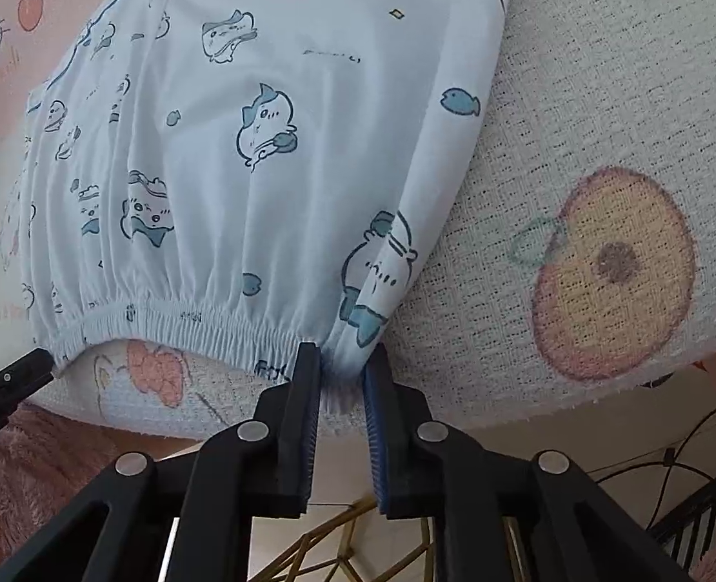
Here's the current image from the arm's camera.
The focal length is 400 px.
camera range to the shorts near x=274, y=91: 157 mm
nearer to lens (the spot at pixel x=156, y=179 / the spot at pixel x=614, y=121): the spot at pixel x=614, y=121
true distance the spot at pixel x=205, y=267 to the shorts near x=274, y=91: 86 mm
